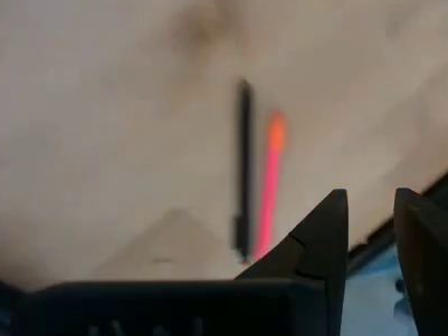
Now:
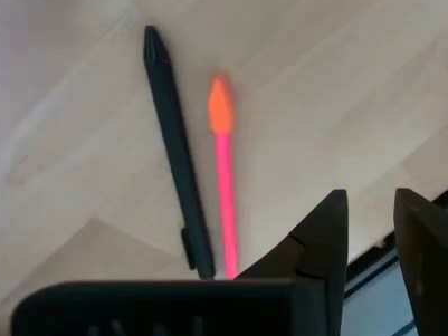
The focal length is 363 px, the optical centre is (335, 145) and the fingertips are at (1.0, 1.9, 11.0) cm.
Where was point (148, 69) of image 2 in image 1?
[239, 109]
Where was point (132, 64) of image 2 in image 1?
[226, 105]
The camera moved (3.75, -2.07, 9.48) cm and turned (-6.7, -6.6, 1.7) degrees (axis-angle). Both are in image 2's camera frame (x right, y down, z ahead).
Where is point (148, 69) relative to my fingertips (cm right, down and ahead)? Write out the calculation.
In image 1: (239, 109)
Lens distortion: small
With the camera's turn undone = (239, 109) rotated by (6.7, 6.6, -1.7) degrees = (280, 69)
Disparity in x = 280 - 148 = 132 px
Pixels from centre = 280 - 335 = -55 px
Depth = (focal length * move right - pixels from centre * move ahead) / disparity = (363 * 3.75 - (-55) * 9.48) / 132 = (1361.25 - (-521.4)) / 132 = 1882.65 / 132 = 14.3 cm
Right of the camera = (x - centre x) * depth / focal length = (148 - 335) * 14.3 / 363 = -7.4 cm
Down from the camera = (y - centre y) * depth / focal length = (69 - 145) * 14.3 / 363 = -3.0 cm
Offset = (right, down, depth) - fingertips = (-7.4, -3.0, 14.3) - (1.0, 1.9, 11.0) = (-8.4, -4.9, 3.3) cm
Between the fingers? no
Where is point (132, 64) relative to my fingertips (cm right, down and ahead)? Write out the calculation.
In image 1: (226, 105)
Lens distortion: small
With the camera's turn undone = (226, 105) rotated by (6.7, 6.6, -1.7) degrees = (267, 66)
Disparity in x = 267 - 132 = 135 px
Pixels from centre = 267 - 335 = -68 px
Depth = (focal length * move right - pixels from centre * move ahead) / disparity = (363 * 3.75 - (-68) * 9.48) / 135 = (1361.25 - (-644.64)) / 135 = 2005.89 / 135 = 14.9 cm
Right of the camera ≈ -8.5 cm
Down from the camera ≈ -3.4 cm
Offset = (right, down, depth) - fingertips = (-8.5, -3.4, 14.9) - (1.0, 1.9, 11.0) = (-9.5, -5.3, 3.9) cm
Between the fingers? no
